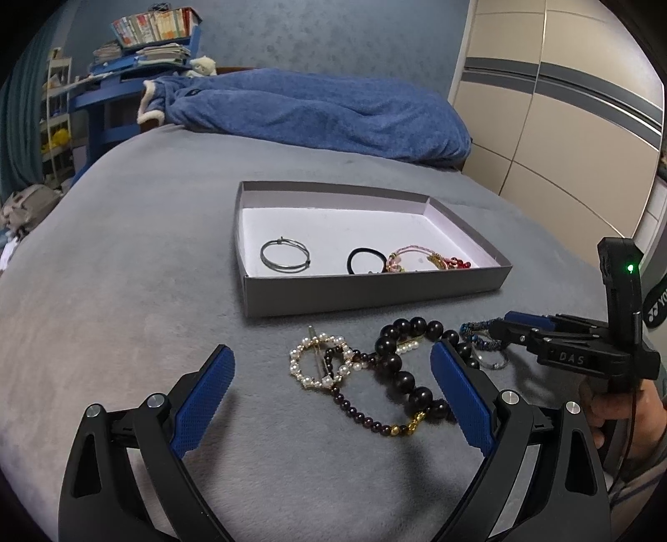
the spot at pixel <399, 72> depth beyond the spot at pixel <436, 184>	0.722m.
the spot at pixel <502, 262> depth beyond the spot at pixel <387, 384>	0.119m.
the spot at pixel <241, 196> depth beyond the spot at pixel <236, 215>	0.060m.
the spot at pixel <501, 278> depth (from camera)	0.256m.
